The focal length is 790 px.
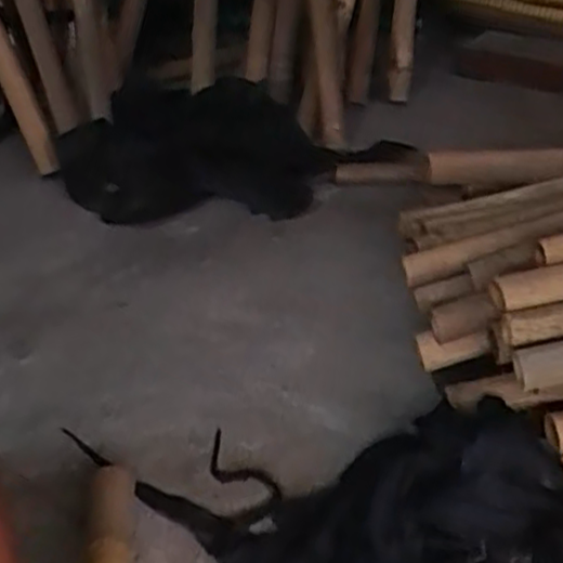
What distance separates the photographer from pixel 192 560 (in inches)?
23.89

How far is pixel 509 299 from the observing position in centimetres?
57.6

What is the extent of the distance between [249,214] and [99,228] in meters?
0.22

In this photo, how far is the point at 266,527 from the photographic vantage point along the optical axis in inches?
24.33

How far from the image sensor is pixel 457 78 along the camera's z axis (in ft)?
5.36

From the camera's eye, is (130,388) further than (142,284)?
No

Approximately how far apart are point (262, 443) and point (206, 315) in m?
0.22

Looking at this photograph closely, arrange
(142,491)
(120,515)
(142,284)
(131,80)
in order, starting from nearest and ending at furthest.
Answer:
1. (120,515)
2. (142,491)
3. (142,284)
4. (131,80)

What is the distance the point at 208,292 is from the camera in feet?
3.02

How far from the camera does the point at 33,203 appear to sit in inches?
47.25

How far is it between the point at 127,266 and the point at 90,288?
57 millimetres

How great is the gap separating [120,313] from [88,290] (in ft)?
0.30

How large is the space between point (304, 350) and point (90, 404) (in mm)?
216

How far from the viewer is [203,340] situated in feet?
2.75

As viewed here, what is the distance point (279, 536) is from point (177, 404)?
0.20m

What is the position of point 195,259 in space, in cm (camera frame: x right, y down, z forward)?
(-10.8, -2.8, 99.0)

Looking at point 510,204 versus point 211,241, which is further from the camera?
point 211,241

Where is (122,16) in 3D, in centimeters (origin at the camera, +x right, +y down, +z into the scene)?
(-27.9, -46.5, 137.5)

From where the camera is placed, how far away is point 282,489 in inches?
25.83

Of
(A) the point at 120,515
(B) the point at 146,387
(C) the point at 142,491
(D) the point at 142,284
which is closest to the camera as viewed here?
(A) the point at 120,515

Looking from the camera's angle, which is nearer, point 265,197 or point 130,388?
point 130,388

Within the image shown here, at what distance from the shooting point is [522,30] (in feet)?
4.82

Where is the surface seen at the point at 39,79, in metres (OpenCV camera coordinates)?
(-0.373, -0.311, 1.209)
